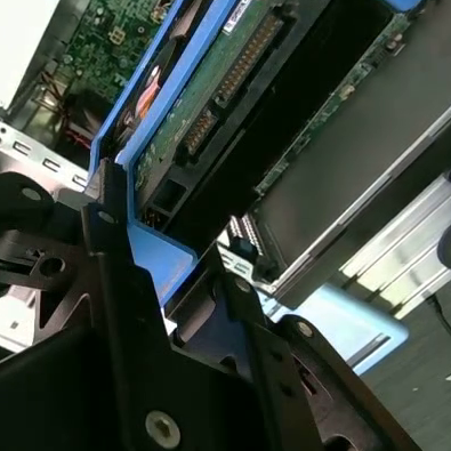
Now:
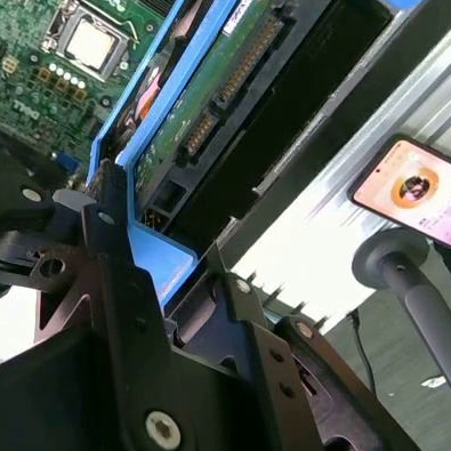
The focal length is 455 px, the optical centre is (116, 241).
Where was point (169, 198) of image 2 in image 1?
moved
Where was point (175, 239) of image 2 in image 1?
moved
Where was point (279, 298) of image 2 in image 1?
[359, 281]
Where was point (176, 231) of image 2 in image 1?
moved
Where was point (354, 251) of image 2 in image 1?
[443, 232]
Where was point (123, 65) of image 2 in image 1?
hidden
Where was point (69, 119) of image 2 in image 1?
hidden
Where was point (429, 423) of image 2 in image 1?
out of view
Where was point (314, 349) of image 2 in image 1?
on the gripper
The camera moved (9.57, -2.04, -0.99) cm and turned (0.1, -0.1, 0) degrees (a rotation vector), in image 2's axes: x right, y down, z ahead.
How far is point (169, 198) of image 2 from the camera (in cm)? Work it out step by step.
In image 1: it moved, so can't triangulate
Estimated depth ≈ 13.9 cm
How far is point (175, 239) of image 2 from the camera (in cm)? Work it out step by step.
In image 1: it moved, so can't triangulate
Estimated depth ≈ 14.3 cm
